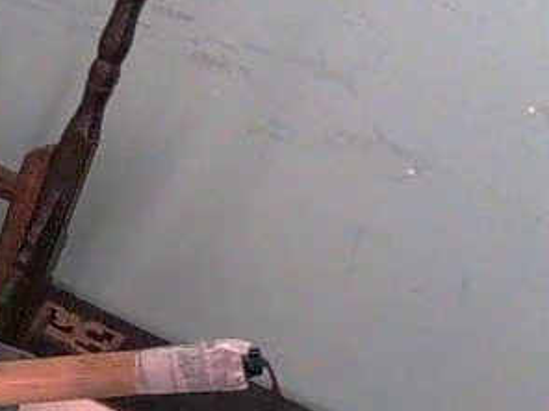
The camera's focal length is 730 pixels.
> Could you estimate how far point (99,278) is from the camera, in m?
0.444m or so.
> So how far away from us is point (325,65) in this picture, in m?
Around 0.391m.
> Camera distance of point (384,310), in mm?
Looks like 427mm.
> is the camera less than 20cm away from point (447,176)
no
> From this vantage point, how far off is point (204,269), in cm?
Roughly 43.3cm from the viewpoint.
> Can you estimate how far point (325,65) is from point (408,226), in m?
About 0.098m apart.
